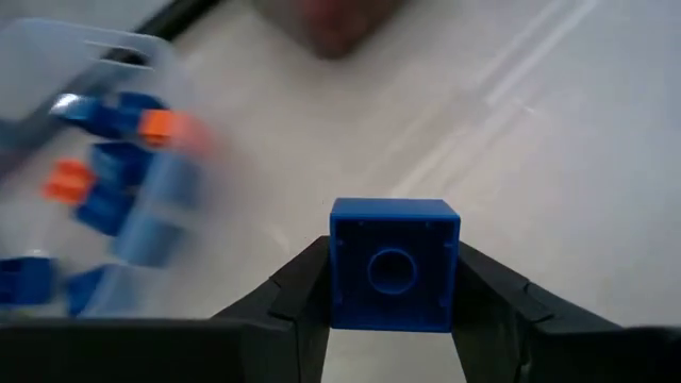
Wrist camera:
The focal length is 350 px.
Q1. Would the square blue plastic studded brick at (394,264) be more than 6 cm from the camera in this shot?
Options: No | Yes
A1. Yes

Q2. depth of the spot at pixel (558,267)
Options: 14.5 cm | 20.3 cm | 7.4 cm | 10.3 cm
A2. 20.3 cm

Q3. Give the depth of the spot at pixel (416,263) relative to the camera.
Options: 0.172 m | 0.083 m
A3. 0.083 m

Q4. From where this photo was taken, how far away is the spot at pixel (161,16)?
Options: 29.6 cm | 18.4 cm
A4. 29.6 cm

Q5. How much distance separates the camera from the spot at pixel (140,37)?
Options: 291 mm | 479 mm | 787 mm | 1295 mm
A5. 291 mm

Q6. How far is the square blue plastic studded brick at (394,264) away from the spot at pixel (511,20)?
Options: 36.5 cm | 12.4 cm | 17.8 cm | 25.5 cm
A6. 25.5 cm

